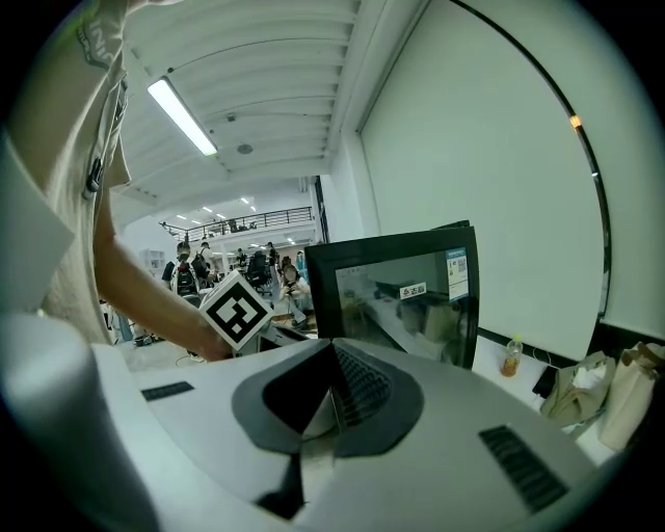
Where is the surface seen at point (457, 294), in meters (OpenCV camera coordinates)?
(0.276, 0.074, 0.287)

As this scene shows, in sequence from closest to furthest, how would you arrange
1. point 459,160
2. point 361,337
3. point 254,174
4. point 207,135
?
point 361,337, point 459,160, point 207,135, point 254,174

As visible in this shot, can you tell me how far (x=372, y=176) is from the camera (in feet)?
5.51

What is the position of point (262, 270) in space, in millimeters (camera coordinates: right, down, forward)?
(-1626, 225, 3462)

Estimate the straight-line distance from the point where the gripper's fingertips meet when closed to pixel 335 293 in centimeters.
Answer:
14.5

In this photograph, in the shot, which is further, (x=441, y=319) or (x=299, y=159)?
(x=299, y=159)

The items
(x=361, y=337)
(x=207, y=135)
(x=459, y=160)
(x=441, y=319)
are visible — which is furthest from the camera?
(x=207, y=135)

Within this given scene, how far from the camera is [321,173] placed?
2.72m

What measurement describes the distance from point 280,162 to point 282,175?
10.14 inches

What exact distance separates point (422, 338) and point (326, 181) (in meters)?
3.46

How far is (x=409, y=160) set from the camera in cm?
104.3

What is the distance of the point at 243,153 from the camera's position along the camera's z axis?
161.7 cm

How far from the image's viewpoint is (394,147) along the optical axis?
1.17 metres

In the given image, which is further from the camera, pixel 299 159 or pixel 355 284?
pixel 299 159

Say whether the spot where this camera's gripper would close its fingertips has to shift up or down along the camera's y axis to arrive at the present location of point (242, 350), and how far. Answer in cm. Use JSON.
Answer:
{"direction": "down", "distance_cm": 5.9}

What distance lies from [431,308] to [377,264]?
0.15 m

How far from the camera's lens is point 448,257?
28.0cm

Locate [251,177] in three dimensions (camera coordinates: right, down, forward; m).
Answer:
(-1.488, -1.555, 2.521)

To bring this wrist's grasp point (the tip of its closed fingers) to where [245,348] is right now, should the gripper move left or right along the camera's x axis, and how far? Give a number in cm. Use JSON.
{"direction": "left", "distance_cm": 10.2}

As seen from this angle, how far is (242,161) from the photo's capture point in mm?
2238

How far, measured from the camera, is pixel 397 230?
1.43 m

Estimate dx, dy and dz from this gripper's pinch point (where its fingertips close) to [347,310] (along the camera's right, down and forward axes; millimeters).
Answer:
(32, 29, 147)

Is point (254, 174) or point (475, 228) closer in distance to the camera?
point (475, 228)

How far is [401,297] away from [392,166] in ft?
4.77

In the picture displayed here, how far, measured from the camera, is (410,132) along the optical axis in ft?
3.05

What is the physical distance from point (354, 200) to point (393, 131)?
2.788 feet

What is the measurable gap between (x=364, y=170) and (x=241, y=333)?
6.545 feet
